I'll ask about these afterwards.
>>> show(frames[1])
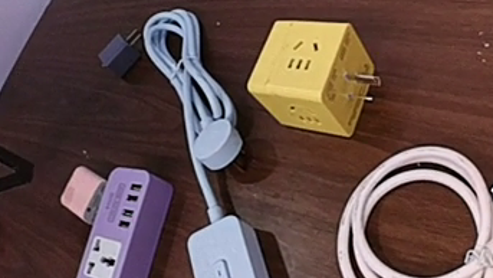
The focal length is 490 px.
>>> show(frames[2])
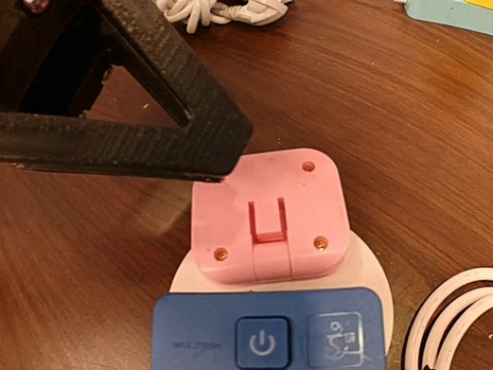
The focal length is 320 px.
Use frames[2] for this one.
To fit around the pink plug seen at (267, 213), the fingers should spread 65 millimetres.
